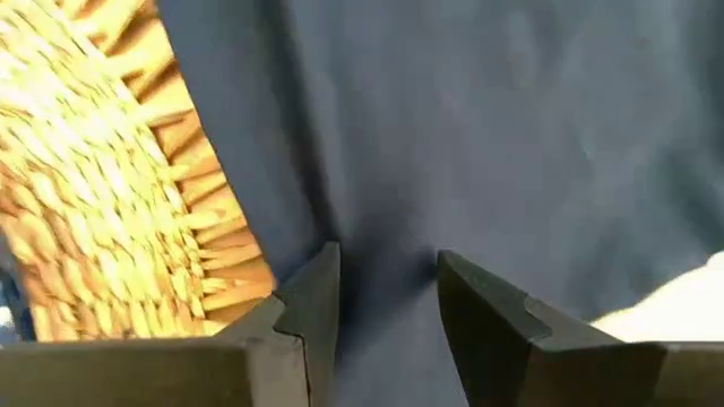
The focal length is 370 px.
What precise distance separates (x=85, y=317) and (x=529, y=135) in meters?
0.141

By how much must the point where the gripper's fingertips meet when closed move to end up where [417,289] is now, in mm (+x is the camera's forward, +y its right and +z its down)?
(6, 7, 9)

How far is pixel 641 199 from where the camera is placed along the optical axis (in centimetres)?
13.2

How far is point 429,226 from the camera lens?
0.372 feet

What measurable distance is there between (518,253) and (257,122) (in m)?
0.094

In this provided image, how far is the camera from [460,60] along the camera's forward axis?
0.112 meters

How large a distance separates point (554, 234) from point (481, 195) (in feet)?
0.105

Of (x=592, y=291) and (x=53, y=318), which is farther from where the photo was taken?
(x=592, y=291)

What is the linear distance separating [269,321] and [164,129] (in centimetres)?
6.4

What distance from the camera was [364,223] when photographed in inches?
4.29

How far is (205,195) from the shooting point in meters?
0.100

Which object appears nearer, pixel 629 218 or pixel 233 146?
pixel 233 146

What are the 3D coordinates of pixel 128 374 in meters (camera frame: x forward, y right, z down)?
(0.035, -0.023, 0.016)

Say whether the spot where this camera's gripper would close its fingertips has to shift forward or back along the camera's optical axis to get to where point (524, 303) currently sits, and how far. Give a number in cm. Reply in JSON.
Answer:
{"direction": "back", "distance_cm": 3.8}

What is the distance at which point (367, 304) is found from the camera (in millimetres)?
112

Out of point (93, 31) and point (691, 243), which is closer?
point (93, 31)

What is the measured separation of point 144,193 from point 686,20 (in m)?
0.183

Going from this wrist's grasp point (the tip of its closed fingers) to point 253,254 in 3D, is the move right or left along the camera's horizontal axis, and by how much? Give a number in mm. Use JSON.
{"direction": "left", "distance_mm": 41}

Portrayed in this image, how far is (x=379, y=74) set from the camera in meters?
0.106

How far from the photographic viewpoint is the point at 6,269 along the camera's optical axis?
8.9cm

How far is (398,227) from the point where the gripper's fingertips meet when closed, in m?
0.011

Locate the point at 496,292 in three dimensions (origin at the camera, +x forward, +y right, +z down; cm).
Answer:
(7.6, 2.8, 1.8)

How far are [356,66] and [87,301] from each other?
3.79 inches

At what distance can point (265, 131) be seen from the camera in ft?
0.335

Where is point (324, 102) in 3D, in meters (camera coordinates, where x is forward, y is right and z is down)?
(0.102, -0.011, -0.028)
